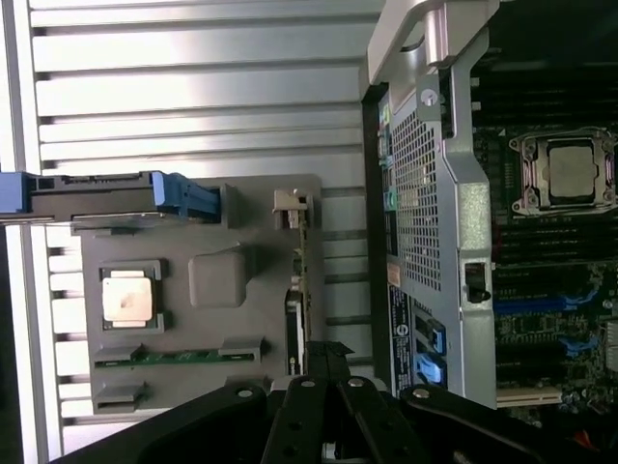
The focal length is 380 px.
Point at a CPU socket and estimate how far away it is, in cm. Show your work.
Position in the image: (567, 166)
Endpoints: (562, 132), (565, 213)
Apparent size = √((565 − 562)² + (213 − 132)²) = 81 px
Real size ≈ 7.2 cm
Depth = focal length × real size / apparent size = 380 × 7.2 / 81 = 33.8 cm
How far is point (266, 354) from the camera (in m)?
0.35
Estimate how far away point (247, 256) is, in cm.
31.5
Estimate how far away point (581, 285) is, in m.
0.34
